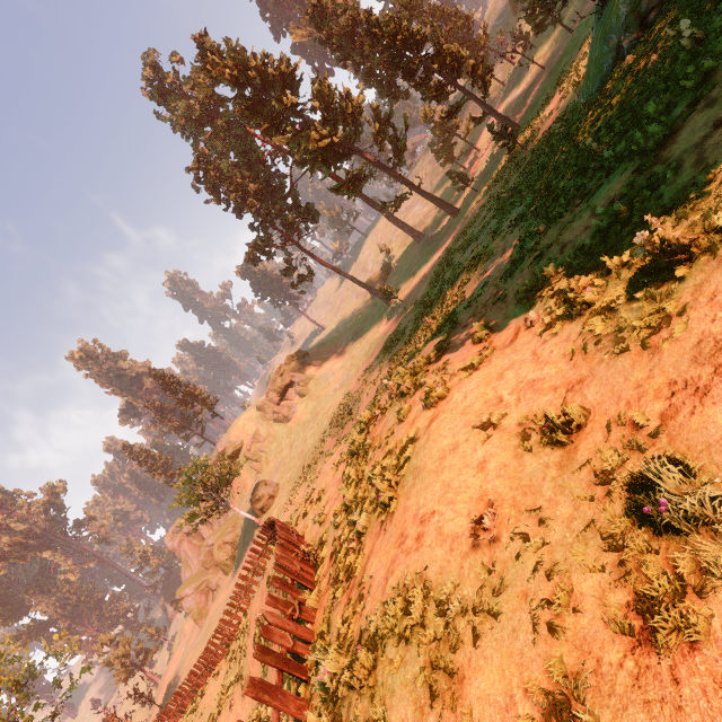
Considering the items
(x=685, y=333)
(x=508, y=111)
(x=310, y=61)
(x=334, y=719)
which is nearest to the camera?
(x=685, y=333)

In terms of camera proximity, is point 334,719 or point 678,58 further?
point 678,58

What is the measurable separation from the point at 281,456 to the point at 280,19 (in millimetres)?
91745

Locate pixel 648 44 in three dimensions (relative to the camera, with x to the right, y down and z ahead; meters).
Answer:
(10.28, -11.33, 12.92)

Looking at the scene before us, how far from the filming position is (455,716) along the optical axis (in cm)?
370

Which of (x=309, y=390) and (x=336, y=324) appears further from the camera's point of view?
(x=336, y=324)

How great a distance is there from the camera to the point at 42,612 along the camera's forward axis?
73.5 meters

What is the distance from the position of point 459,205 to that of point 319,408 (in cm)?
2903

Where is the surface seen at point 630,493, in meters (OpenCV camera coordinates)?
(2.87, 1.42, 3.86)

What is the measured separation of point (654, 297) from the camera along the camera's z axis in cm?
526

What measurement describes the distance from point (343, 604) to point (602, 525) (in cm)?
524

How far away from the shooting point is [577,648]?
10.8 ft

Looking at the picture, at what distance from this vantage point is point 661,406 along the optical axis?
13.6ft

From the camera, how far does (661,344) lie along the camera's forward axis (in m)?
4.67

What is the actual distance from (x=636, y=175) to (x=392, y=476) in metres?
8.78

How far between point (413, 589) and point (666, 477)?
3463 millimetres

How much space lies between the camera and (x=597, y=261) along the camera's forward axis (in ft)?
25.1

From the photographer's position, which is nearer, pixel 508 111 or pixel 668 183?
pixel 668 183

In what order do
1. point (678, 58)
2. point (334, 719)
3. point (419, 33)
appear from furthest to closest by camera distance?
point (419, 33) → point (678, 58) → point (334, 719)

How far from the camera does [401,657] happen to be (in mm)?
4559

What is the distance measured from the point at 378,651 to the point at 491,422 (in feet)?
12.7

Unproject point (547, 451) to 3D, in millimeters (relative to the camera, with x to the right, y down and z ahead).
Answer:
(2673, 1300, 5168)

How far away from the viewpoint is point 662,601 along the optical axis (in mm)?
2990
